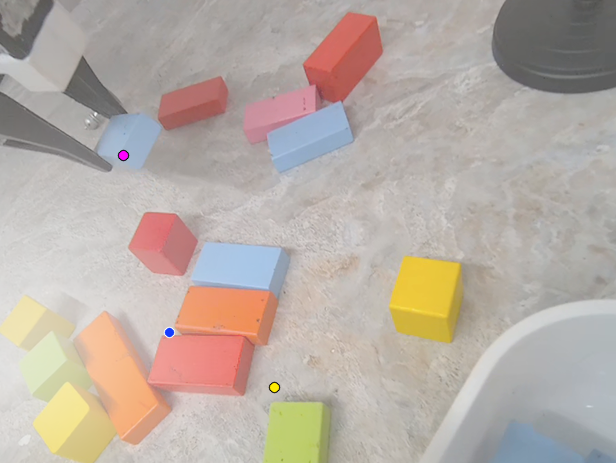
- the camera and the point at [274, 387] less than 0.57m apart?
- Yes.
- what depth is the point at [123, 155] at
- 0.315m.
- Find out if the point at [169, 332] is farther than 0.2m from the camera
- Yes.
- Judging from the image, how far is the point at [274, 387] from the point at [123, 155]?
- 0.174m.
